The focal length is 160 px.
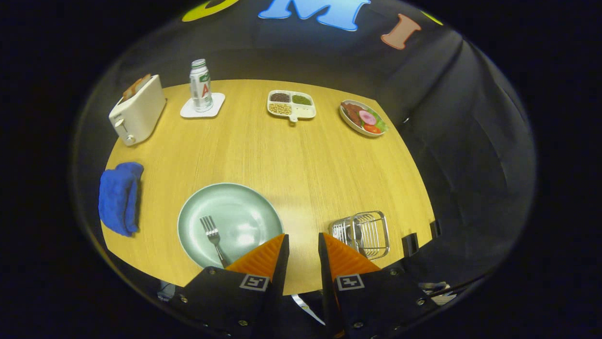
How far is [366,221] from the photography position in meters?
0.323

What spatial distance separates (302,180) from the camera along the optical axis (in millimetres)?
357

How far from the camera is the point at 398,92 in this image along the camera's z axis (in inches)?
25.60

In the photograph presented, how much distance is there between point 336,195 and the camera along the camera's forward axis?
14.16 inches

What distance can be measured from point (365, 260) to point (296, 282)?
23.1 cm

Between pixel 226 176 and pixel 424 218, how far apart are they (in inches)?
24.95

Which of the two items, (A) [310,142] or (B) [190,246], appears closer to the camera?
(B) [190,246]

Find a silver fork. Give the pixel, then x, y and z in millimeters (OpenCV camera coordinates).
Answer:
(212, 238), at (-163, 143, 222)

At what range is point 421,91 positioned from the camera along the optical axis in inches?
23.06

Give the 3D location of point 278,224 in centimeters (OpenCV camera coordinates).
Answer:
(-4.1, 11.2, 25.8)

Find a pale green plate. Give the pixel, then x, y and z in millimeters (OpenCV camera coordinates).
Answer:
[236,206], at (-122, 80, 267)

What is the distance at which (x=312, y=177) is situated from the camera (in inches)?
14.56

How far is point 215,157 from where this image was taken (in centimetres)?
32.2

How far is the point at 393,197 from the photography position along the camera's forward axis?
40.5 cm

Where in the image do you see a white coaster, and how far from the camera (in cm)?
(217, 104), 40.6 cm

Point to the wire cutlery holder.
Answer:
(368, 231)

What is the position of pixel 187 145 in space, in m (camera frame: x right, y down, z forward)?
(-0.286, -0.069, 0.310)

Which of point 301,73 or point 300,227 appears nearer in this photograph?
point 300,227

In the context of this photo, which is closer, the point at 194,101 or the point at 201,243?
the point at 201,243

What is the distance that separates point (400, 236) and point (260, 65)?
2.814 feet

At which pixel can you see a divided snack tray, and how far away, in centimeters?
[292,104], 48.1 centimeters

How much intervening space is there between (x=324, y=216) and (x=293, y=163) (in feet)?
0.518

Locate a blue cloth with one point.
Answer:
[119, 197]
